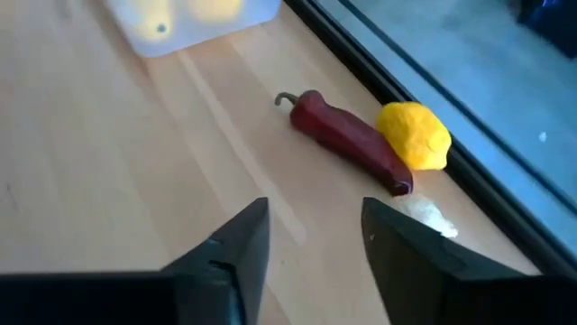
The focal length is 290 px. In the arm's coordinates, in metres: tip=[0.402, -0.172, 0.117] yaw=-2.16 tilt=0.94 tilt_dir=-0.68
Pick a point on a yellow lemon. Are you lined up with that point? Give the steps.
Yellow lemon: at (416, 134)
Going straight down, the gripper lands at: (281, 276)
Error right in the image ~ 0.103 m
Error up in the image ~ 0.105 m
Image right, in the arm's axes = (cos(yaw), sin(yaw)) = (cos(-2.16), sin(-2.16)) = (-0.556, -0.831)
Image up, in the arm's axes = (-sin(yaw), cos(yaw)) = (0.831, -0.556)
Move = error right * image right + error up * image up = 0.103 * (-0.556, -0.831) + 0.105 * (0.831, -0.556) = (0.030, -0.144) m
Target = tip + move = (0.402, -0.172) + (0.030, -0.144) = (0.432, -0.316) m
Distance to move = sqrt(0.030**2 + (-0.144)**2) = 0.147 m
Lined up (within 0.02 m)? 0.147 >= 0.02, so no
